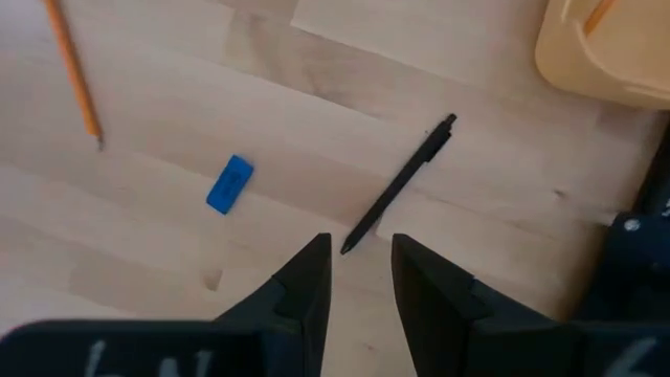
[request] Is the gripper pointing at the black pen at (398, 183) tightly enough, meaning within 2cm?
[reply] No
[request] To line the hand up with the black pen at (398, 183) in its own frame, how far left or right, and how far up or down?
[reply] Shift 4.0cm right and 4.0cm down.
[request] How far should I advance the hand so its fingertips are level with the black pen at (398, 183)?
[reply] 16.7cm or so.
